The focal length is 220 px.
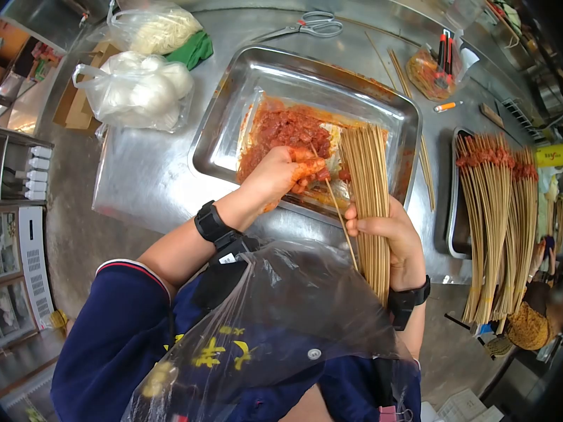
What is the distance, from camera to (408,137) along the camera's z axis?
1.177 feet

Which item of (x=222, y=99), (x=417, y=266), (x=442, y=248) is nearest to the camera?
(x=417, y=266)

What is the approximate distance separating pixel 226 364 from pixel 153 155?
414 mm

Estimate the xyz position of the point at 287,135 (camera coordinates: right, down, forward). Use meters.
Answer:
(0.011, -0.127, 0.347)

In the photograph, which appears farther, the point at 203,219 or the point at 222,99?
the point at 222,99

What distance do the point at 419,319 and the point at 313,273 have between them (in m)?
0.21

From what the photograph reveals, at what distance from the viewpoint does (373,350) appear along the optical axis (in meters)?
0.17

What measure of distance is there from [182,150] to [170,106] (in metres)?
0.10

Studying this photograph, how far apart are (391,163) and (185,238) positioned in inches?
15.14

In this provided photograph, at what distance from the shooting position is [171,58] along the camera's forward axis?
0.35m

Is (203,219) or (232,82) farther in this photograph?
(232,82)

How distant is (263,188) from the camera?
0.832 ft

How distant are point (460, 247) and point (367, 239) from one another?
0.910 feet

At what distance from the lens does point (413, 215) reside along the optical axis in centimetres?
40.1

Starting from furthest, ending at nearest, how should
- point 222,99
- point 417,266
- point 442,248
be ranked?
point 442,248 → point 222,99 → point 417,266

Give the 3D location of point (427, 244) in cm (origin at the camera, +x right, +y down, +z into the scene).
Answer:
(31.0, 7.1, 38.0)

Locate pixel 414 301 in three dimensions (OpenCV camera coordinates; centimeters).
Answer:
(17.3, 11.6, 22.5)

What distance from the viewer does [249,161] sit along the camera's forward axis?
1.191 ft

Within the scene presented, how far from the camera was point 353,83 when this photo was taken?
1.171 feet

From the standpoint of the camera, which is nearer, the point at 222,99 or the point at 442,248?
the point at 222,99

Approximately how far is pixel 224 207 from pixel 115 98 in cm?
27.9

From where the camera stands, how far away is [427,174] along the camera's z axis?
15.17 inches

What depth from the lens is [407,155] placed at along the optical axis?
35.5cm
